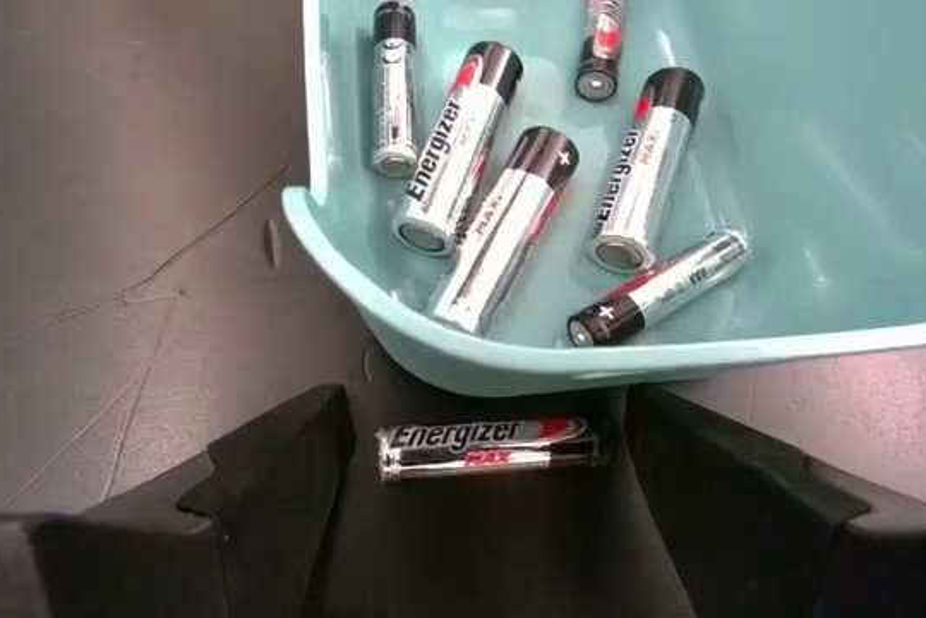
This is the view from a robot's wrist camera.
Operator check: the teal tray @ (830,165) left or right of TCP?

From what I can see, right.

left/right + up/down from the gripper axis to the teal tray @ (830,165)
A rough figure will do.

Move the gripper 7 centimetres right and 5 centimetres up.

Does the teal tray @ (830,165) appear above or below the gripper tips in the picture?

In the picture, the teal tray @ (830,165) is above the gripper tips.

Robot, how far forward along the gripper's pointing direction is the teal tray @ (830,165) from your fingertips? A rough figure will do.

About 2 centimetres along the axis.

